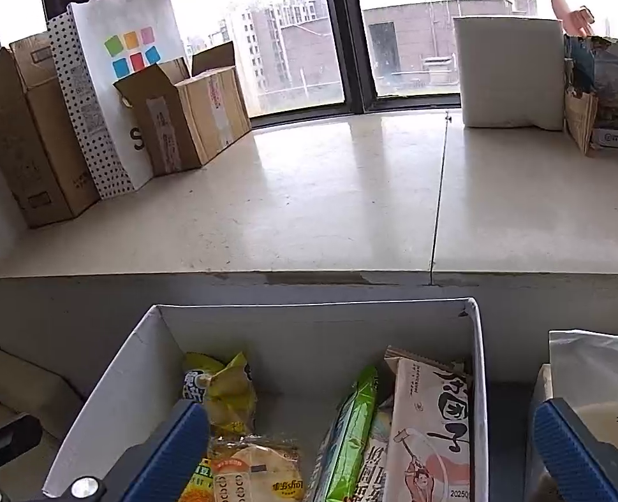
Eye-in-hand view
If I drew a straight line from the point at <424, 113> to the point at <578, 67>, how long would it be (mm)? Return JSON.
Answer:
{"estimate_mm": 307}
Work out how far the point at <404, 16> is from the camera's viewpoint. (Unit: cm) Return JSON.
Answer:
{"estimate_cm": 66.3}
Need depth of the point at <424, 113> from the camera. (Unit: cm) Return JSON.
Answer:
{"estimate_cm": 67.5}
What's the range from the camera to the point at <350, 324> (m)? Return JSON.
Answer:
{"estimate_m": 0.294}
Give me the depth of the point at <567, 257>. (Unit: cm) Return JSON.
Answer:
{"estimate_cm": 25.4}
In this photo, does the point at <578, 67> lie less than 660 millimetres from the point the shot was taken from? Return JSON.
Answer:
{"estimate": true}
